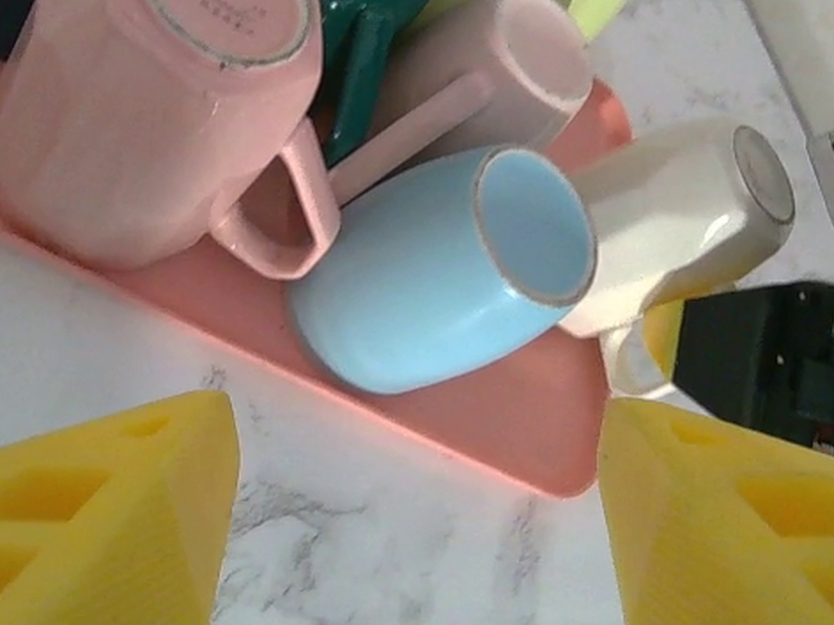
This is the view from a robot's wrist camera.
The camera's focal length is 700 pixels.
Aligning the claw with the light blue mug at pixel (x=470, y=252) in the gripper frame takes 0.014 m to the right and 0.042 m down.
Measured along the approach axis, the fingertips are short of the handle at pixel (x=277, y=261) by 0.148 m.
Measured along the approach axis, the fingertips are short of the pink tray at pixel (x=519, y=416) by 0.174 m.
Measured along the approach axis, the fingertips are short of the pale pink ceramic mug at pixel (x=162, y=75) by 0.089 m.
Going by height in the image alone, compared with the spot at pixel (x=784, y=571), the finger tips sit higher.
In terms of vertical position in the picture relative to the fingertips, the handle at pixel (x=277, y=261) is further up.
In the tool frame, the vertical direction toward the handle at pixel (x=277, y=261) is down.
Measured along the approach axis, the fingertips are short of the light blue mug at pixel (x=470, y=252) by 0.111 m.
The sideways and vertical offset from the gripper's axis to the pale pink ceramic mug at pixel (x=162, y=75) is 0.062 m to the left and 0.021 m up.
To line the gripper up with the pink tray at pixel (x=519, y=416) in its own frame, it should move 0.047 m to the right and 0.175 m down.
